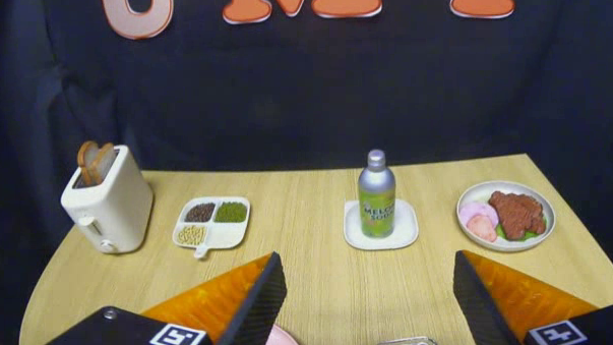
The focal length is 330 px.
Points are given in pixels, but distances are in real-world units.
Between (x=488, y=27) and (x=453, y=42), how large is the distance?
9.3 cm

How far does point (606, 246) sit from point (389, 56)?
1.00 meters

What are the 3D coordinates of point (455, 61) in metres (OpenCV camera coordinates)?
(0.335, -0.285, 0.660)

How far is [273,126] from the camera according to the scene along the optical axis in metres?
0.84

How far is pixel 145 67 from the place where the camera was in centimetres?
78.6

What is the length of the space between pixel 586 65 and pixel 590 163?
1.278ft

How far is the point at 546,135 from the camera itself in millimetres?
746

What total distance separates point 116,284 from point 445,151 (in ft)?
2.80

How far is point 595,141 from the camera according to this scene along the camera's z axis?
0.72 m

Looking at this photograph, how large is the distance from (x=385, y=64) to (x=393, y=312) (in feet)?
1.89

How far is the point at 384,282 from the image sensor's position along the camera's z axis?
20.12 inches

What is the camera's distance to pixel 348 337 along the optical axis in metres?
0.43

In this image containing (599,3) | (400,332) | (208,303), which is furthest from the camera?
(599,3)

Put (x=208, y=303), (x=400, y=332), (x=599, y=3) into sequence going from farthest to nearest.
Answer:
1. (x=599, y=3)
2. (x=400, y=332)
3. (x=208, y=303)

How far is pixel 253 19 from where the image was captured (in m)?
0.66

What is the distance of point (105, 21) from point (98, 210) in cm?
60.8

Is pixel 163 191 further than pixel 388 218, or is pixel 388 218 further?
pixel 163 191

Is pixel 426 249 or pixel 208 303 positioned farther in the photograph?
pixel 426 249

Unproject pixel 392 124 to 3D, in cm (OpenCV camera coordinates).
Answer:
(21.0, -13.3, 78.8)

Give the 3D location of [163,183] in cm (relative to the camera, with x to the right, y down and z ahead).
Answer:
(-38.0, 4.5, 82.6)

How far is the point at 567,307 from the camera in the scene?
0.07 metres

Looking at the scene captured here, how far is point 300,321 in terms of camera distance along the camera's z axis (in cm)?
46.9
